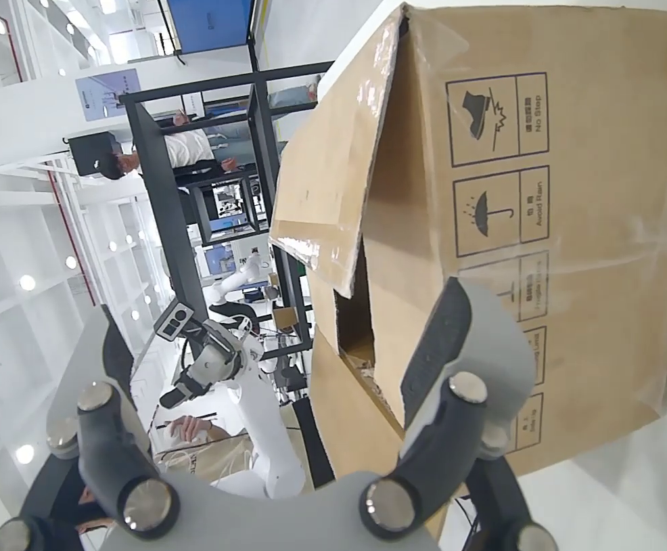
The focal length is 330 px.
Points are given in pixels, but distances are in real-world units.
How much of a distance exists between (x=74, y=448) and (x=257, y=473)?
0.723 metres

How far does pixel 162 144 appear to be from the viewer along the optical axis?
3.201 ft

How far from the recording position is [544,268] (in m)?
0.172

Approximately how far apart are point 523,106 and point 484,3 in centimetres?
18.7

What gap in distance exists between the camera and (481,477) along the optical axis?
0.269 ft

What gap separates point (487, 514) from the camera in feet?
0.252

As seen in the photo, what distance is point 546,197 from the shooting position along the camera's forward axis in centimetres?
16.3

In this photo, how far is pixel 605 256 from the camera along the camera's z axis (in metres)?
0.181

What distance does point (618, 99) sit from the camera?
166 millimetres

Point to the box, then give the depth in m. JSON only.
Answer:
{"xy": [538, 250], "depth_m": 0.169}

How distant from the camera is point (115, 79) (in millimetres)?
3240

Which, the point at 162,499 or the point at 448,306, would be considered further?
the point at 448,306

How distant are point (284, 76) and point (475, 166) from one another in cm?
86.3

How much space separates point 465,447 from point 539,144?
5.62 inches

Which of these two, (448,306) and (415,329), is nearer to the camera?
(448,306)

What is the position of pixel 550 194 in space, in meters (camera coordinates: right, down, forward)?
(0.101, -0.036, 0.164)

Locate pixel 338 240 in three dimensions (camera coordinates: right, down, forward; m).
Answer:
(0.002, -0.015, 0.166)

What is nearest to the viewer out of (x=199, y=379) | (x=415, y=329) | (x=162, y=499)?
(x=162, y=499)
